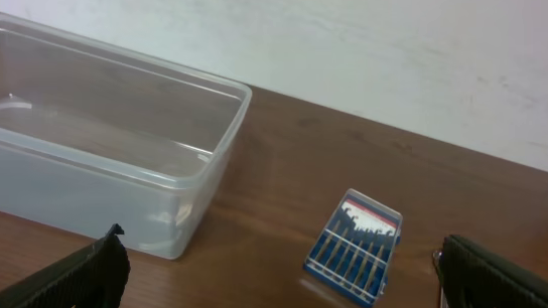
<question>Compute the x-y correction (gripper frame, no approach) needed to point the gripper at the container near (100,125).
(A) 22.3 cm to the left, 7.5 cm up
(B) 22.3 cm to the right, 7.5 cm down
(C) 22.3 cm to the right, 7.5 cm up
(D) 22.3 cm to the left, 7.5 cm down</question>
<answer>(D) 22.3 cm to the left, 7.5 cm down</answer>
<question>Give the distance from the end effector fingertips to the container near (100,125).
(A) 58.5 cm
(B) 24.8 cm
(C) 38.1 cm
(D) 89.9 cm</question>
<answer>(C) 38.1 cm</answer>
